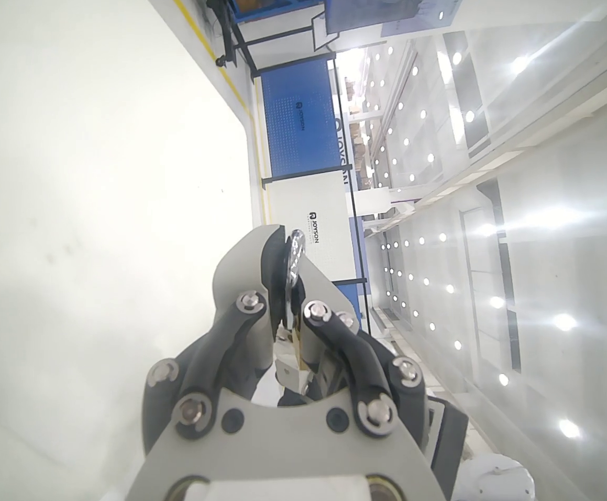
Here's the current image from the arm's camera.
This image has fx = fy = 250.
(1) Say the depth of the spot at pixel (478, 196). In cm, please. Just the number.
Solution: 463.2
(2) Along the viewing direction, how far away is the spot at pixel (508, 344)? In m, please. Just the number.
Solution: 4.202
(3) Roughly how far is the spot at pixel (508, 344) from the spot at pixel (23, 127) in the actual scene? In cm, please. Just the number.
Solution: 571.9
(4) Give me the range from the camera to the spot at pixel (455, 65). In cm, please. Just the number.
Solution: 437.7
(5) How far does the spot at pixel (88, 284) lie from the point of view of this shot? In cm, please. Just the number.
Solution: 21.8
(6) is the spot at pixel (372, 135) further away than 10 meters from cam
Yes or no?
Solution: no
